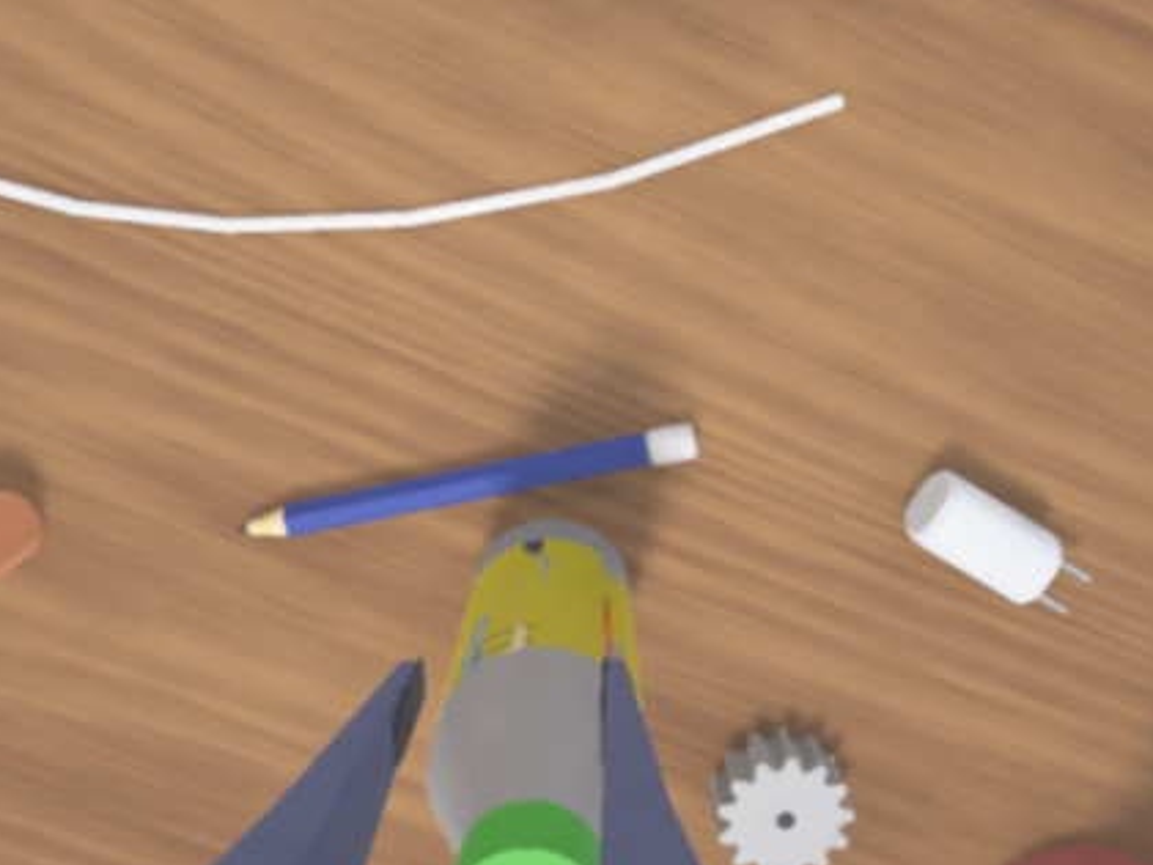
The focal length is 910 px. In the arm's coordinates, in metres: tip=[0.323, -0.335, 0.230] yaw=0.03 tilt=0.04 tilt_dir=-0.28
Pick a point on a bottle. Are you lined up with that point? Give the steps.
Bottle: at (531, 748)
Where the gripper would land: (552, 394)
Error right in the image ≈ -0.001 m
Error up in the image ≈ -0.049 m
Image right, in the arm's axes = (cos(yaw), sin(yaw)) = (cos(0.03), sin(0.03)) = (1.000, 0.030)
Image up, in the arm's axes = (-sin(yaw), cos(yaw)) = (-0.030, 1.000)
Move = error right × image right + error up × image up = -0.001 × (1.000, 0.030) + (-0.049) × (-0.030, 1.000) = (0.000, -0.049) m
Target = tip + move = (0.323, -0.335) + (0.000, -0.049) = (0.323, -0.384) m
Distance to move = √(0.000² + (-0.049)²) = 0.049 m
Lined up (within 0.02 m)? 0.049 ≥ 0.02, so no
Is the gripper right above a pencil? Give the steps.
Pencil: at (479, 481)
Where the gripper would land: (552, 394)
Error right in the image ≈ -0.023 m
Error up in the image ≈ -0.024 m
Image right, in the arm's axes = (cos(yaw), sin(yaw)) = (cos(0.03), sin(0.03)) = (1.000, 0.030)
Image up, in the arm's axes = (-sin(yaw), cos(yaw)) = (-0.030, 1.000)
Move = error right × image right + error up × image up = -0.023 × (1.000, 0.030) + (-0.024) × (-0.030, 1.000) = (-0.022, -0.025) m
Target = tip + move = (0.323, -0.335) + (-0.022, -0.025) = (0.301, -0.360) m
Distance to move = √((-0.022)² + (-0.025)²) = 0.033 m
Lined up (within 0.02 m)? 0.033 ≥ 0.02, so no
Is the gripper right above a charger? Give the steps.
Charger: at (986, 539)
Where the gripper would land: (552, 394)
Error right in the image ≈ 0.133 m
Error up in the image ≈ -0.043 m
Image right, in the arm's axes = (cos(yaw), sin(yaw)) = (cos(0.03), sin(0.03)) = (1.000, 0.030)
Image up, in the arm's axes = (-sin(yaw), cos(yaw)) = (-0.030, 1.000)
Move = error right × image right + error up × image up = 0.133 × (1.000, 0.030) + (-0.043) × (-0.030, 1.000) = (0.134, -0.039) m
Target = tip + move = (0.323, -0.335) + (0.134, -0.039) = (0.457, -0.374) m
Distance to move = √(0.134² + (-0.039)²) = 0.140 m
Lined up (within 0.02 m)? 0.140 ≥ 0.02, so no
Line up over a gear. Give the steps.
Gear: at (781, 805)
Where the gripper would land: (552, 394)
Error right in the image ≈ 0.072 m
Error up in the image ≈ -0.136 m
Image right, in the arm's axes = (cos(yaw), sin(yaw)) = (cos(0.03), sin(0.03)) = (1.000, 0.030)
Image up, in the arm's axes = (-sin(yaw), cos(yaw)) = (-0.030, 1.000)
Move = error right × image right + error up × image up = 0.072 × (1.000, 0.030) + (-0.136) × (-0.030, 1.000) = (0.076, -0.134) m
Target = tip + move = (0.323, -0.335) + (0.076, -0.134) = (0.399, -0.469) m
Distance to move = √(0.076² + (-0.134)²) = 0.154 m
Lined up to begin with (within 0.02 m)? 0.154 ≥ 0.02, so no
